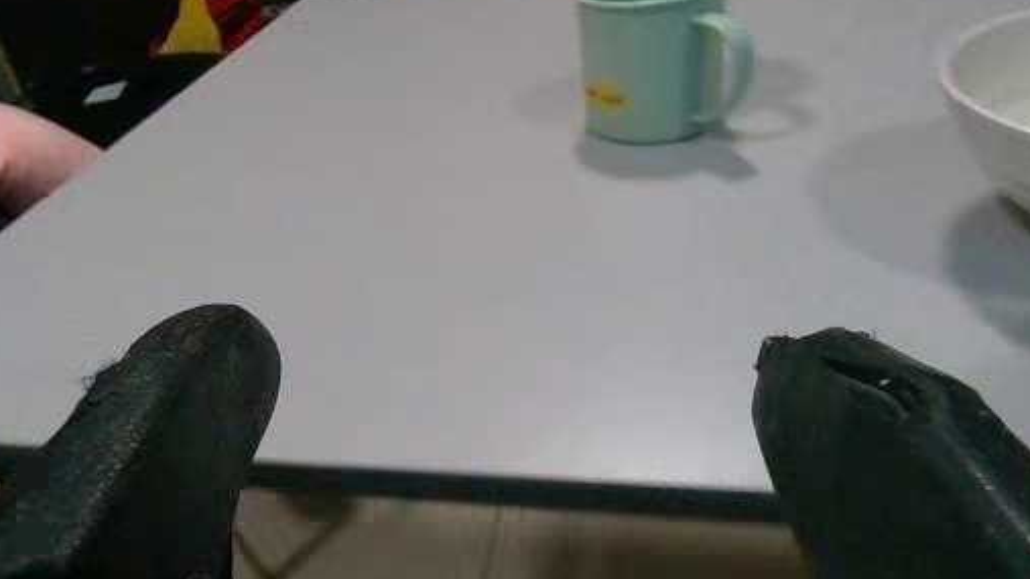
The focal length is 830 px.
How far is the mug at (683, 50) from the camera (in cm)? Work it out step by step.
Actual span ≈ 8.5 cm
Opposite edges: (582, 58), (750, 46)
Span in pixels = √((750 - 582)² + (58 - 46)²) = 168 px
Depth = focal length × actual span / span in pixels = 830 × 8.5 / 168 = 42.0 cm
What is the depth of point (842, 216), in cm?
35.8
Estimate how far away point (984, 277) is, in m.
0.307
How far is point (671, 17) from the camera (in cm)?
40.3
